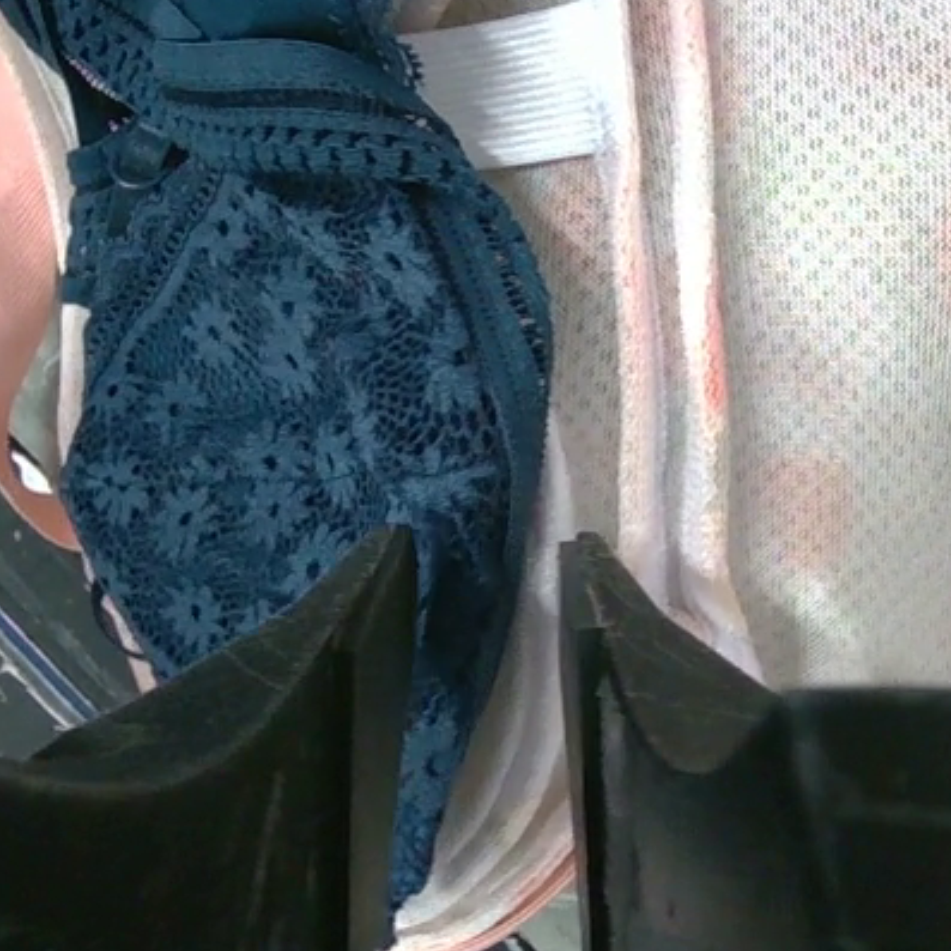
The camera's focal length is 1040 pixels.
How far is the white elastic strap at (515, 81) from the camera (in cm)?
16.1
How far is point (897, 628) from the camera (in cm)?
18.3
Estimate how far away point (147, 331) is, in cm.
20.5
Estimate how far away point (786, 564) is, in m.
0.186
